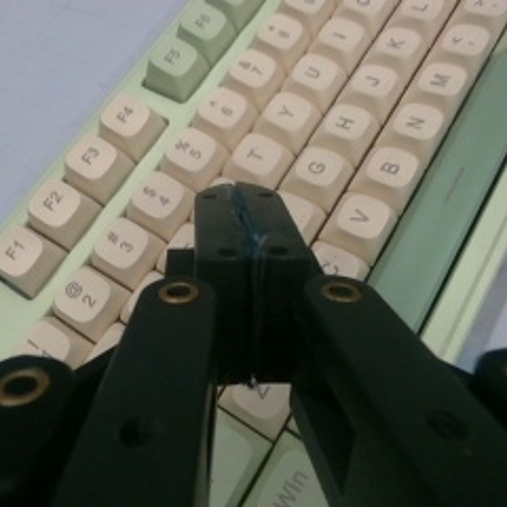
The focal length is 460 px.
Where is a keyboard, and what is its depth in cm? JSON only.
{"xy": [379, 106], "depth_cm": 14.8}
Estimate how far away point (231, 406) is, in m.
0.118
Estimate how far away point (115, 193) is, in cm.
15.2
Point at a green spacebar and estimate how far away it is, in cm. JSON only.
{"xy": [412, 269], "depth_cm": 12.5}
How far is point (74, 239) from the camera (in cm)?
14.6
